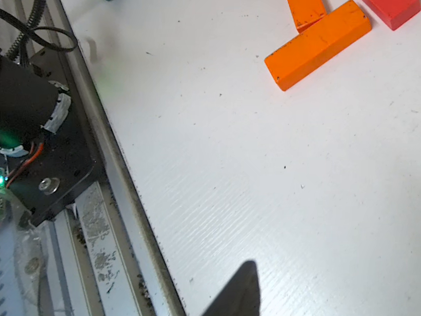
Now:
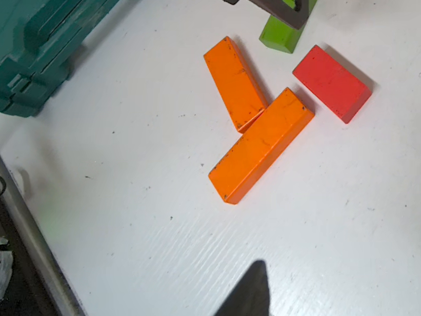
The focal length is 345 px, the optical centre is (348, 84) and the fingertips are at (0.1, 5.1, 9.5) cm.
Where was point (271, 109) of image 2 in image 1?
[333, 15]
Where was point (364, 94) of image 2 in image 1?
[414, 5]
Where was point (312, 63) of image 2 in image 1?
out of view
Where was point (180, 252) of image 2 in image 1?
[224, 123]
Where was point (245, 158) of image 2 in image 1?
[302, 49]
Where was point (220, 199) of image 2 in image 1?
[272, 80]
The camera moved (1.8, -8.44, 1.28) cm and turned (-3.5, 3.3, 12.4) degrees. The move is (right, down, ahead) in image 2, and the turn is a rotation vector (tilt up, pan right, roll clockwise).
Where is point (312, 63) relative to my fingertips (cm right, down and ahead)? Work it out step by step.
Same point in image 1: out of view, so can't triangulate
Depth by eye ≈ 27.4 cm
Right of the camera = (x − centre x) × depth ÷ focal length = (312 − 348) × 27.4 ÷ 345 = -2.9 cm
Down from the camera = (y − centre y) × depth ÷ focal length = (63 − 84) × 27.4 ÷ 345 = -1.7 cm
Offset = (right, down, depth) − fingertips = (-2.9, -1.7, 27.4) − (0.1, 5.1, 9.5) = (-3.0, -6.8, 17.9) cm
Would closing now pinch that exact spot? no
